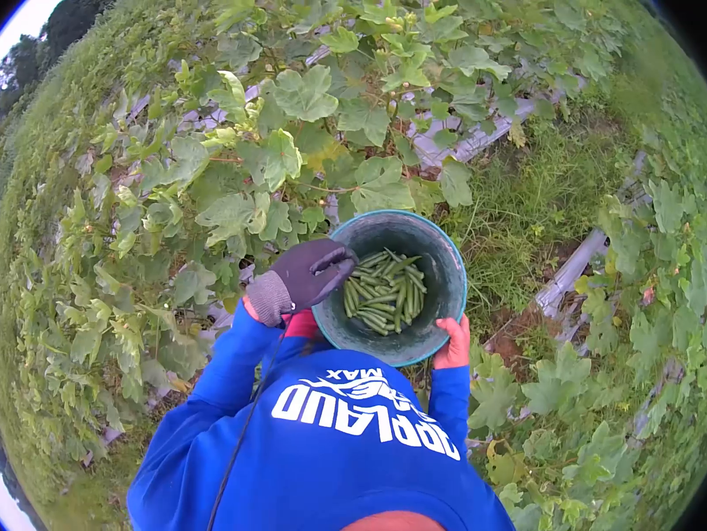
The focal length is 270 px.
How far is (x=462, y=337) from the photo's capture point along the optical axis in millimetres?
442

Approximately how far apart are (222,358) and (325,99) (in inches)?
17.77

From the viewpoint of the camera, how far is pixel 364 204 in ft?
1.990

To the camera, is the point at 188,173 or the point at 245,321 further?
the point at 188,173

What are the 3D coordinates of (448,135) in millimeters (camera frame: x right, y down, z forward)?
(284, -385, 702)

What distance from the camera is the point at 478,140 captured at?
1222 mm

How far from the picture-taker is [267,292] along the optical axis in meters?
0.321

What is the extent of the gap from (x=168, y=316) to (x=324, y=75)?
57.3 centimetres

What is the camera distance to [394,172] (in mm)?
603

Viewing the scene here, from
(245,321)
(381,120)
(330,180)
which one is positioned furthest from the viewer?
(330,180)

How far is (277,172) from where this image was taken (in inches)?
15.62

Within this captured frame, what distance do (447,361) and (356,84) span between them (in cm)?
69.2

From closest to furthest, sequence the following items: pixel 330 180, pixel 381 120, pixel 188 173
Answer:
1. pixel 188 173
2. pixel 381 120
3. pixel 330 180

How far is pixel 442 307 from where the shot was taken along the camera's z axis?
601 millimetres

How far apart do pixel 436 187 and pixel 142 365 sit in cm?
110.1

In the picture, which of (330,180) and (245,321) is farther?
(330,180)

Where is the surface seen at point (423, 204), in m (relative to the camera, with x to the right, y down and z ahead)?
(0.222, -0.194, 0.829)

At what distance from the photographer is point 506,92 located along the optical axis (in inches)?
34.91

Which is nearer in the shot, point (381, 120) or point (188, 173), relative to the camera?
point (188, 173)

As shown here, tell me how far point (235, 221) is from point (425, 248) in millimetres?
418

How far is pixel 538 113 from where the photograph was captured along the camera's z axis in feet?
2.776

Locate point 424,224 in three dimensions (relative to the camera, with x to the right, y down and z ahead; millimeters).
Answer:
(138, -80, 511)

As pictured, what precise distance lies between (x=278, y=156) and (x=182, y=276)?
0.431 m
